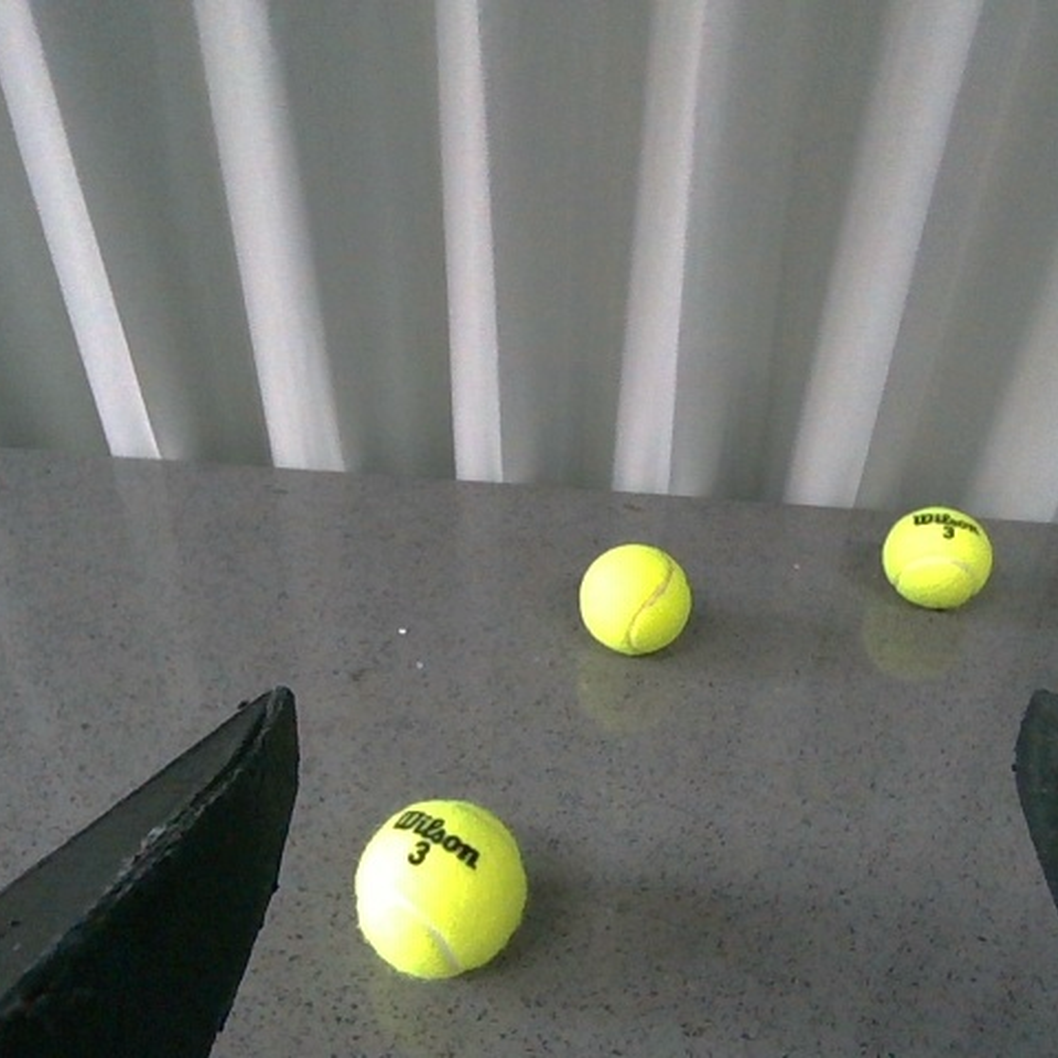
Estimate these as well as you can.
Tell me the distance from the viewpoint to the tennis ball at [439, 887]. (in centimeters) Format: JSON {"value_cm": 32.9}
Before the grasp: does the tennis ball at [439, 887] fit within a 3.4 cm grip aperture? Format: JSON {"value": false}
